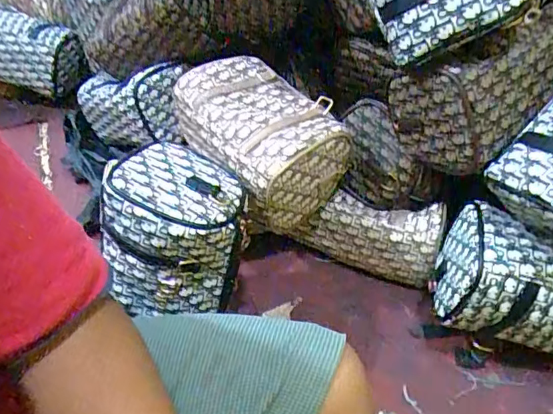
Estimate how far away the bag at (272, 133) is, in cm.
67.1
